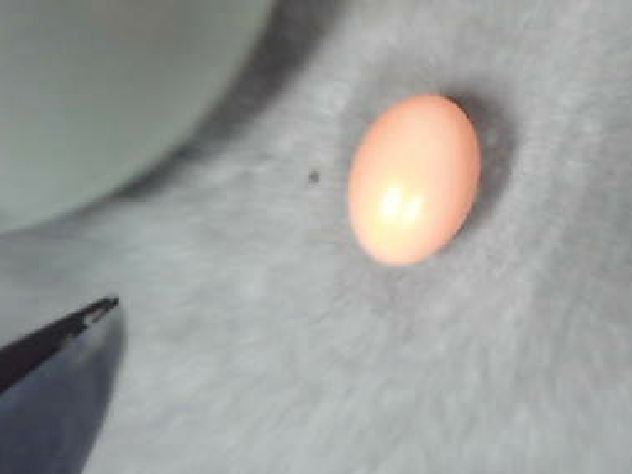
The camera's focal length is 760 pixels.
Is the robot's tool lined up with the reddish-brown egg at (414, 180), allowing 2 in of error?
Yes
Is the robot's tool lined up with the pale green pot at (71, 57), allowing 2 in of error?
No
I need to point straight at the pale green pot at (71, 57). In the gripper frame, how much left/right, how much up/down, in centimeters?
Left 9.3 cm and up 2.5 cm
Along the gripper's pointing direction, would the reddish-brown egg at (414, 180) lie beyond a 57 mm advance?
Yes
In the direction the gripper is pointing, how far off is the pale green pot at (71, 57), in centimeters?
10.5 cm
